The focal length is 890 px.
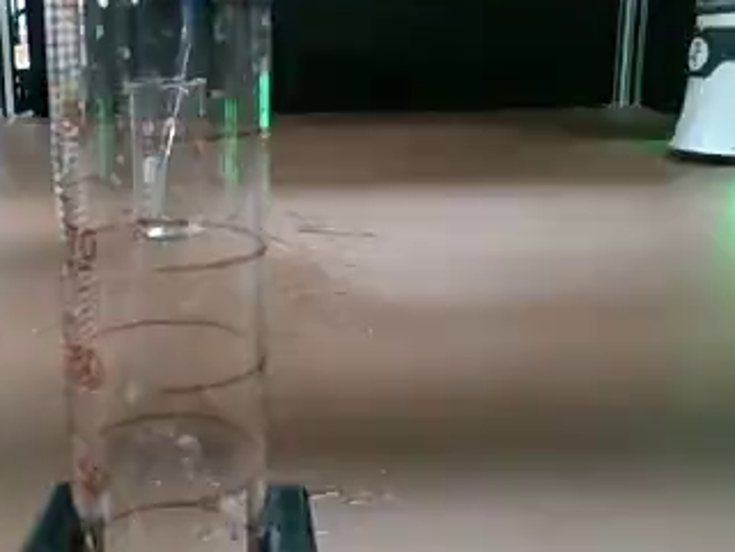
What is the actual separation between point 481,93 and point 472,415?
141.0 centimetres

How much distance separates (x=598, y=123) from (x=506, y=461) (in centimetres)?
122.1

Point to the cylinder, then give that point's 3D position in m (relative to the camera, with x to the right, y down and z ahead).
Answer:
(166, 369), at (-0.029, 0.013, 0.127)

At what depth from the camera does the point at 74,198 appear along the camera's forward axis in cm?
12.1

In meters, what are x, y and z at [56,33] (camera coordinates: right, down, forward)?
(-0.043, -0.034, 0.118)

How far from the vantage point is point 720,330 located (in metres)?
0.509

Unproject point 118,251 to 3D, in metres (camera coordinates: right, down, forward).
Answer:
(-0.035, -0.003, 0.123)

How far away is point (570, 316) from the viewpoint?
20.64 inches

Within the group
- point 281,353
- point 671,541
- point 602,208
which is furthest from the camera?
point 602,208

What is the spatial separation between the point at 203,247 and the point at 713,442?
30.3 cm

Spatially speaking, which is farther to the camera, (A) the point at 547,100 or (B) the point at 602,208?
(A) the point at 547,100

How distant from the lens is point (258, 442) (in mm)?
135

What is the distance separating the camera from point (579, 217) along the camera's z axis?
779 millimetres

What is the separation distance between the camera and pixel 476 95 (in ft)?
5.678

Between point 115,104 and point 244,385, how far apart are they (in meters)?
0.045

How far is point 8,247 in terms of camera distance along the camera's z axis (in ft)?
2.132

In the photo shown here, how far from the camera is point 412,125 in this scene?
146.6cm

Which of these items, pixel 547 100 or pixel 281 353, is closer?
pixel 281 353
